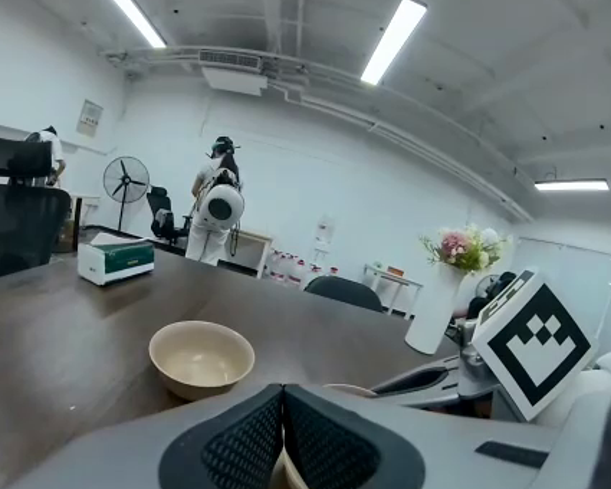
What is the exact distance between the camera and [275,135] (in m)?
3.27

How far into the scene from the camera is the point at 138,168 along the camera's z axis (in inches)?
113.33

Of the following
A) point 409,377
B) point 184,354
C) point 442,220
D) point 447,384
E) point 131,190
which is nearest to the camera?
point 447,384

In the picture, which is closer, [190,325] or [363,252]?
[190,325]

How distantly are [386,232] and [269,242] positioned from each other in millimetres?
2001

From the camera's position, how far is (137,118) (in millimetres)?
2929

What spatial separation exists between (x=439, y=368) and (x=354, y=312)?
497mm

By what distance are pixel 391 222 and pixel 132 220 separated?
431.8 cm

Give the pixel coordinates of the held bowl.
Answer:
(302, 485)

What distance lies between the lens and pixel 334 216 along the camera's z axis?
3417 mm

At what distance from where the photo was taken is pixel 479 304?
3.951ft

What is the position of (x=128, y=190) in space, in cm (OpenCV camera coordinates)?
(-282.4, -98.5, 287.4)

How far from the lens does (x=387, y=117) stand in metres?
3.21

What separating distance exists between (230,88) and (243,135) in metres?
0.77

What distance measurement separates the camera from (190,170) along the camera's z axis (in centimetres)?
313.4

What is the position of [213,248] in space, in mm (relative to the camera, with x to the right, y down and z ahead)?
(-791, 18, 1776)

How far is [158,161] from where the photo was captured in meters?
3.05

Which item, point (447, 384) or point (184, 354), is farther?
point (184, 354)
